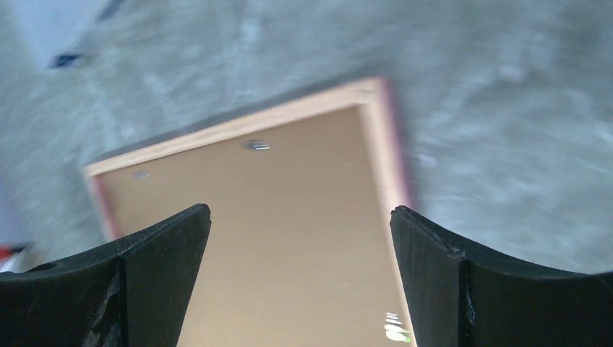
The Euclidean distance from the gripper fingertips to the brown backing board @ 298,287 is 7.6 inches.
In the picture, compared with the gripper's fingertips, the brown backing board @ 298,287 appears lower.
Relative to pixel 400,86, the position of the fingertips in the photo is lower.
